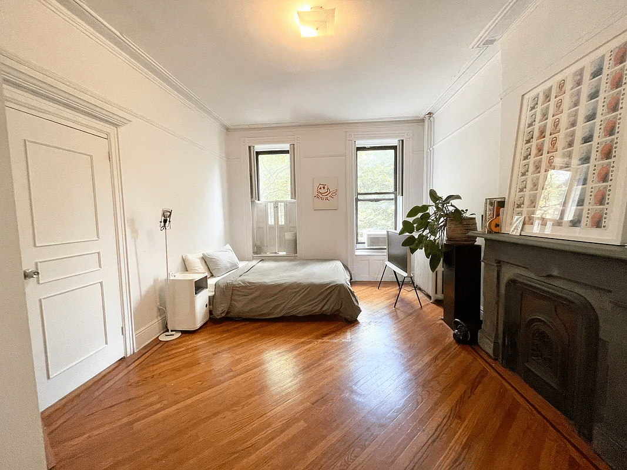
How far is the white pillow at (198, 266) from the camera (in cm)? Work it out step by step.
Edges: (182, 254), (211, 276)
Real span ≈ 45.6 cm
Span in the image = sqrt((211 - 182)^2 + (276 - 254)^2) = 36 px
Focal length ≈ 260 px
Distance from the camera = focal length * real span / span in the image = 260 * 45.6 / 36 = 329.3 cm
